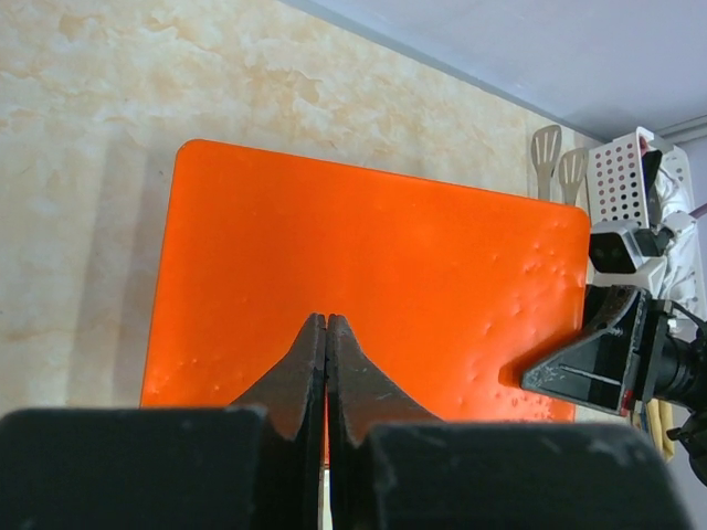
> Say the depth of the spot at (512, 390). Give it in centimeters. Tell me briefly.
Maybe 35.8 centimetres.
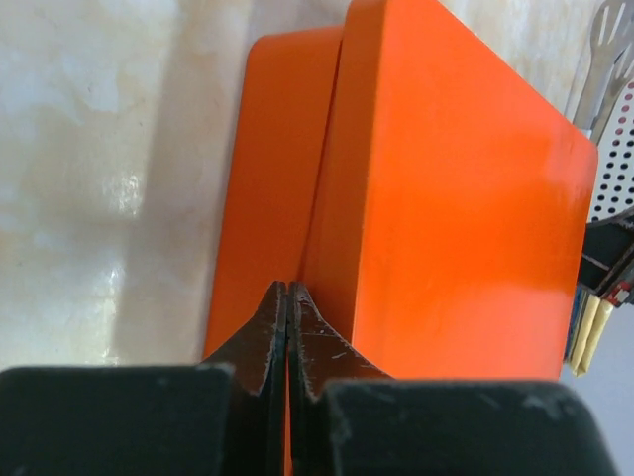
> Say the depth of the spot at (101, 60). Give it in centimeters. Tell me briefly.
Maybe 13.2 centimetres.
